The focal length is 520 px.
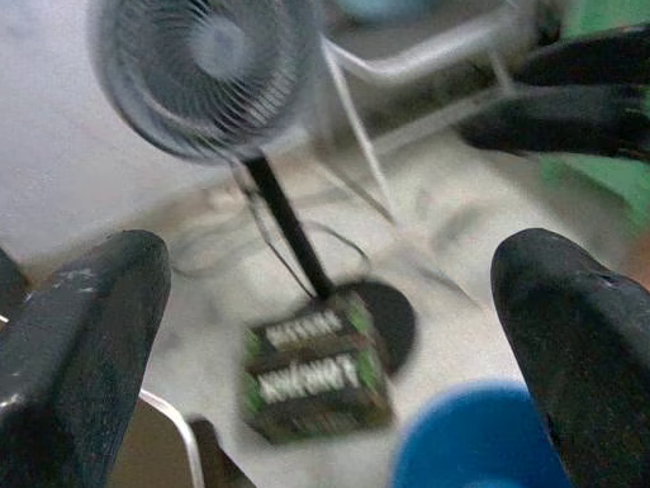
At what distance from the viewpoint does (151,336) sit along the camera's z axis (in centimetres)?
9.3

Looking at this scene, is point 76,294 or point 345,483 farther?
point 345,483

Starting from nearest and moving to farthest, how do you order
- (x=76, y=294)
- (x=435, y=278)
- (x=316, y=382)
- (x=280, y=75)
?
(x=76, y=294) < (x=280, y=75) < (x=316, y=382) < (x=435, y=278)

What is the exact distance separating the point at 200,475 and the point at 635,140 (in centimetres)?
35.4

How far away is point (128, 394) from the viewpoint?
81 mm

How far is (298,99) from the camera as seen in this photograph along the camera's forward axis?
1.996 feet

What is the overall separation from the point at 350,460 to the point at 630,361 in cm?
89.5

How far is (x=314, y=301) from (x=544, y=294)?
0.930 meters

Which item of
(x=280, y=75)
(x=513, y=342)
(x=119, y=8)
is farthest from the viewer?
(x=280, y=75)

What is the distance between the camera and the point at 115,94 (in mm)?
520

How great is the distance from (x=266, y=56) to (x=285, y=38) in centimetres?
3.1

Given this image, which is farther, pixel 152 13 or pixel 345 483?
pixel 345 483

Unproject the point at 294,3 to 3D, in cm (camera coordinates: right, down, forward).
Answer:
(-3.4, -27.0, 57.0)

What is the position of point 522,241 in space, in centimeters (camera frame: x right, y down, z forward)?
(3.5, 0.0, 9.5)

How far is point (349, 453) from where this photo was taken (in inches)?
35.33

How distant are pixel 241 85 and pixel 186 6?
3.90 inches

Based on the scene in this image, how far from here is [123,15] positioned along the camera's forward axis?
49.8 cm

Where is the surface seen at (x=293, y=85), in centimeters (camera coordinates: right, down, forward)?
(-3.8, -18.6, 60.3)

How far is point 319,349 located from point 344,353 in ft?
0.141

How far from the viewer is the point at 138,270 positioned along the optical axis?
0.083 m

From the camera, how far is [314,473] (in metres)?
0.885

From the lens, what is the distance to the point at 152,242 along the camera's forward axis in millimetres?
94

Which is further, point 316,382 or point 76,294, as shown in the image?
point 316,382
